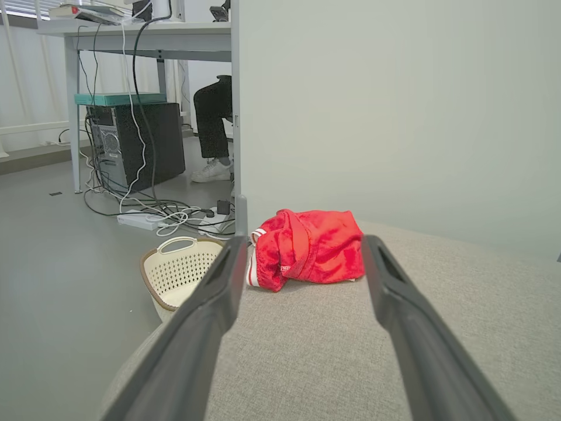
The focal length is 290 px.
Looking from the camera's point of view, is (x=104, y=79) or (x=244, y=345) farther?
(x=104, y=79)

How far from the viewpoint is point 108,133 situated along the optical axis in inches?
63.34

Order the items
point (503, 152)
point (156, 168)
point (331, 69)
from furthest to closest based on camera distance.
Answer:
point (156, 168)
point (331, 69)
point (503, 152)

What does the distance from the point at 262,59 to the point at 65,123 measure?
2.366 m

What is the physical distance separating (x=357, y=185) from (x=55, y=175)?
2080 mm

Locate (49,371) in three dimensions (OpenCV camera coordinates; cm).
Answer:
(-52.3, 36.5, 66.1)

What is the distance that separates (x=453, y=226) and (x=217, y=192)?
140.3 cm

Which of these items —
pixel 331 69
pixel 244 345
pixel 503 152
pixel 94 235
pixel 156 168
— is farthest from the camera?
pixel 156 168

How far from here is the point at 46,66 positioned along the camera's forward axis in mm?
2311

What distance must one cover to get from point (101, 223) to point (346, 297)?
4.459 feet

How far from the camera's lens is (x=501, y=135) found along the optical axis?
643 mm

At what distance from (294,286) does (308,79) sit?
2.141 feet

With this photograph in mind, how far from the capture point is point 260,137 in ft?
3.120

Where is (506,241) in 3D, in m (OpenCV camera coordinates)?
(0.614, 0.082, 0.705)

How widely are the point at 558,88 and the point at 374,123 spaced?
416 millimetres

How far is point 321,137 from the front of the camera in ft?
2.810

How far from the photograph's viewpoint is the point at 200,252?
3.085ft

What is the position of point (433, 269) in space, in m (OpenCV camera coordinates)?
(0.222, 0.086, 0.391)

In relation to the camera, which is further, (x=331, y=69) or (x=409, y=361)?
(x=331, y=69)

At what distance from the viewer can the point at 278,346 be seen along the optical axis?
28.0cm

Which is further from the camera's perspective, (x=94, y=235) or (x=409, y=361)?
(x=94, y=235)

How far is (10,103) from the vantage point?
2.135 m

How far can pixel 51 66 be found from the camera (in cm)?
235.1
